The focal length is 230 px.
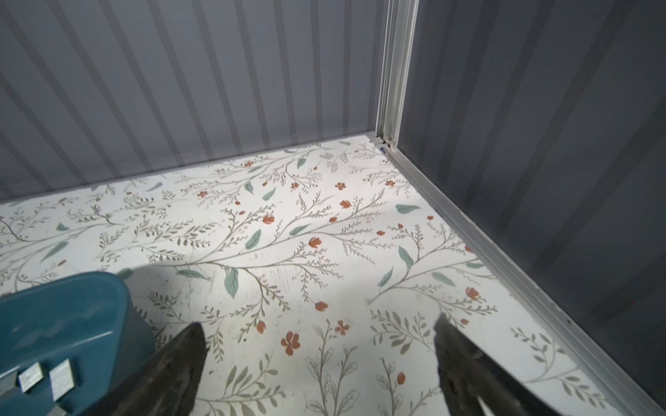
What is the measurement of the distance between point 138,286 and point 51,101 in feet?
1.076

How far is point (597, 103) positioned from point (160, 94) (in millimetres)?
532

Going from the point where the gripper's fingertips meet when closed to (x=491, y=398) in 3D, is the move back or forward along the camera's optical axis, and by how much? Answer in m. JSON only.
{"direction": "back", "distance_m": 0.031}

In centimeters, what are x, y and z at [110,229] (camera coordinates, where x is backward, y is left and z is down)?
(-31.4, 28.3, 3.4)

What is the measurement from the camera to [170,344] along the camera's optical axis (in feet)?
0.260

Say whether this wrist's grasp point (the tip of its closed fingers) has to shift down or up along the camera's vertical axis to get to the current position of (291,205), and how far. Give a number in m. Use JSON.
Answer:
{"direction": "up", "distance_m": 0.047}

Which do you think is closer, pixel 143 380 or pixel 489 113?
pixel 143 380

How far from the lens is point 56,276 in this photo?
264 millimetres

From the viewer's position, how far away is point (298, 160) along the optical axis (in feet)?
1.358

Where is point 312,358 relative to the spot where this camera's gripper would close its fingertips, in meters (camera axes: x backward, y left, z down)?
(-0.096, 0.006, 0.069)

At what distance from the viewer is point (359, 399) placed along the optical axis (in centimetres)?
17.0

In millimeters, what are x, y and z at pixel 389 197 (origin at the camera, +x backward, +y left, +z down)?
(-328, -96, -7)

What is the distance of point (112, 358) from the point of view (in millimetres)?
139

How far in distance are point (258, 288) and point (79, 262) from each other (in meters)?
0.226

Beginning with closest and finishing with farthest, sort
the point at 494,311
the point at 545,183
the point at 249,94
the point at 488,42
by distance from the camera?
the point at 494,311, the point at 545,183, the point at 488,42, the point at 249,94

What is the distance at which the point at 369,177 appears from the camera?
0.367 metres

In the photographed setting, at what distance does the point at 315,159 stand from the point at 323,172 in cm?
4.2

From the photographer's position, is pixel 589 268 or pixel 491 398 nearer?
pixel 491 398

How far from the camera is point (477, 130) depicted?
307mm

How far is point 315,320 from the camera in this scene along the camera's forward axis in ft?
0.698

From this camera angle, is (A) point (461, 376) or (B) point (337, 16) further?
(B) point (337, 16)

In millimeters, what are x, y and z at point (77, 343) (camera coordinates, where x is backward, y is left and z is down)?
(-204, 213, 115)

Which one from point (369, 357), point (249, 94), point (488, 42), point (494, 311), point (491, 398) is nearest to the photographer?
point (491, 398)

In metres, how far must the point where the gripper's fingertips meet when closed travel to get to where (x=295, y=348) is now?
0.123

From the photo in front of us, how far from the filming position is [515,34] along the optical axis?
0.784 ft

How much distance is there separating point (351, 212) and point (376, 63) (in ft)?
0.966

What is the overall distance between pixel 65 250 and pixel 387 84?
0.551 metres
